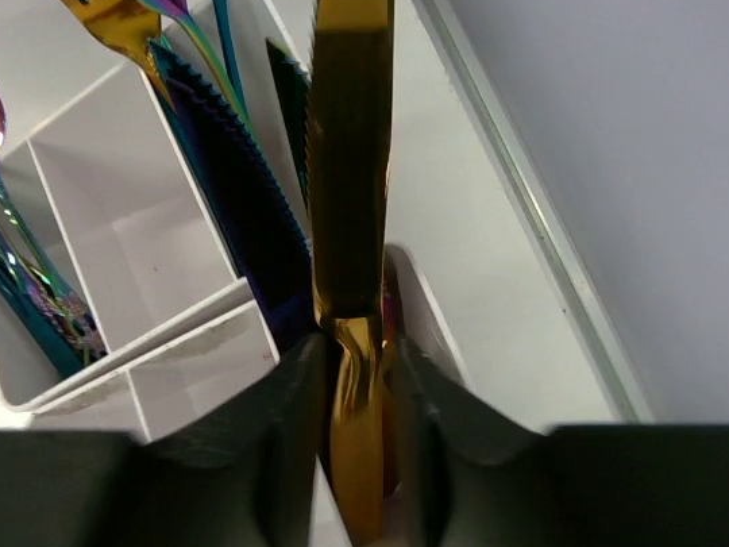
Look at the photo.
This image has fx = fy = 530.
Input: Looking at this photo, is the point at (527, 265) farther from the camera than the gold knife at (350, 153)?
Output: Yes.
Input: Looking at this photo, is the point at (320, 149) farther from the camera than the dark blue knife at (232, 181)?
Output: No.
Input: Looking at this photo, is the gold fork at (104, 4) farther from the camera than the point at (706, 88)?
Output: No.
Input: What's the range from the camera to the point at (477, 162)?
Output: The point at (477, 162) sits about 32.0 cm away.
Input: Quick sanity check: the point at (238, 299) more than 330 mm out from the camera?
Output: No.
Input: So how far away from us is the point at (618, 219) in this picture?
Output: 31.3 cm or so.
